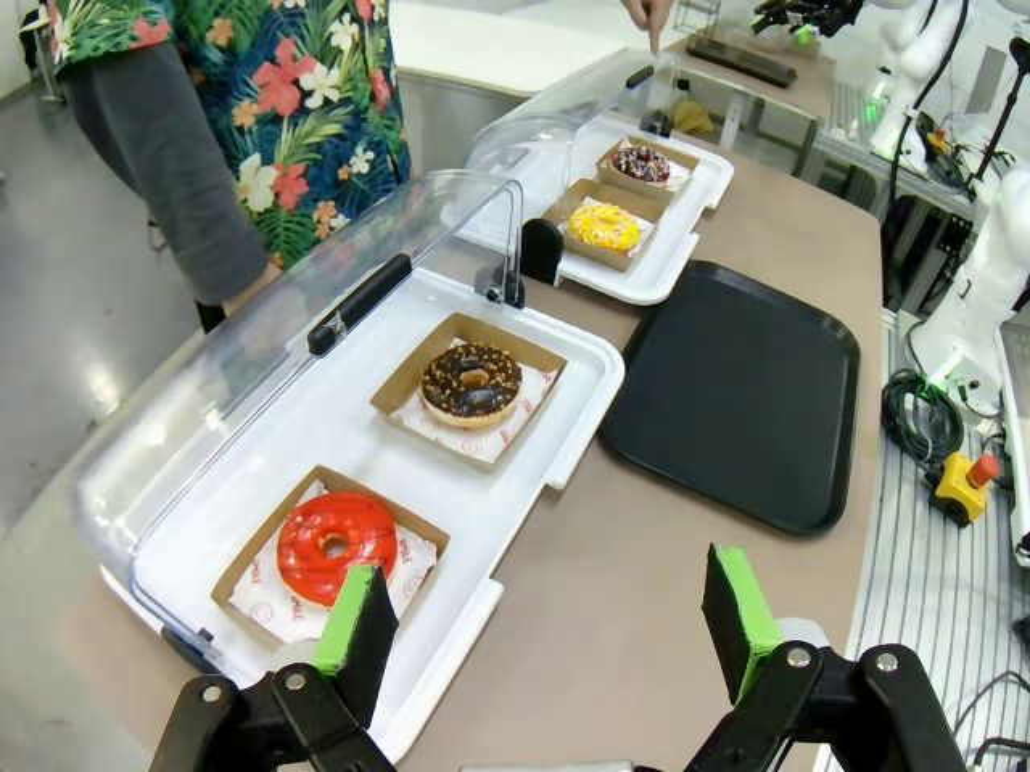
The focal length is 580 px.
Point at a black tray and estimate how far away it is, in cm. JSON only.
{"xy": [734, 402], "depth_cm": 58.7}
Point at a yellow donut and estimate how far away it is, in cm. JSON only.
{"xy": [605, 225], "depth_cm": 72.1}
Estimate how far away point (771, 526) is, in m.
0.489
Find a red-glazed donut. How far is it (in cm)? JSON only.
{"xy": [351, 523], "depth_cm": 42.0}
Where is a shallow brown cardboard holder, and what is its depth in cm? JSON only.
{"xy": [395, 393], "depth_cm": 52.7}
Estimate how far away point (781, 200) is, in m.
0.893
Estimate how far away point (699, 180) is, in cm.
88.6
